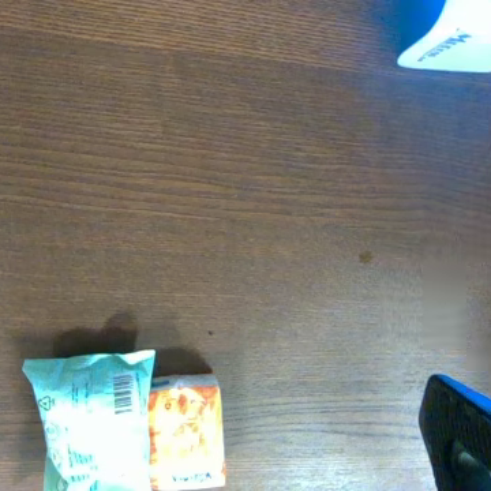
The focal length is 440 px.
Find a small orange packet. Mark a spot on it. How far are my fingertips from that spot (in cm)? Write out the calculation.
Where the fingertips would meet: pixel (202, 402), depth ≈ 9.5 cm
Small orange packet: pixel (184, 407), depth ≈ 28.8 cm
Forward = object depth - fingertip depth = 28.8 - 9.5 = 19.3 cm
Right of the fingertips ≈ -1.4 cm
Down from the fingertips ≈ 7.1 cm
Straight-line distance = √(forward² + right² + down²) = √(19.3² + (-1.4)² + 7.1²) = 20.6 cm
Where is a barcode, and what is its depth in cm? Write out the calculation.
Location: (124, 381)
Opposite edges: (123, 374), (123, 412)
Span in the image = 412 - 374 = 38 px
Physical span ≈ 2.3 cm
Distance from the camera = focal length · physical span / span in the image = 440 · 2.3 / 38 = 26.6 cm
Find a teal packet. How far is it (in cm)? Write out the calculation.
Location: (90, 389)
Opposite edges: (42, 420), (147, 420)
Span in the image = 147 - 42 = 105 px
Physical span ≈ 6.4 cm
Distance from the camera = focal length · physical span / span in the image = 440 · 6.4 / 105 = 26.8 cm
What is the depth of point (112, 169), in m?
0.28
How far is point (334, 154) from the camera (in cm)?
30.5
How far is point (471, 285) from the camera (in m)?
0.34
